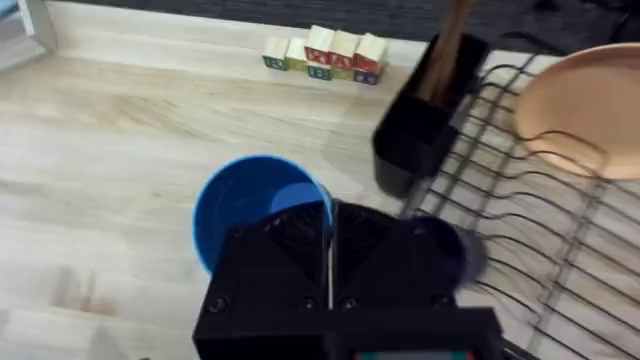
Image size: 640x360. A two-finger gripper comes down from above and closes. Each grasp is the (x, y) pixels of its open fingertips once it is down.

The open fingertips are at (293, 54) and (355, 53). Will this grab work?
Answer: No

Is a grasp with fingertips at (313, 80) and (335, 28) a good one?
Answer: Yes

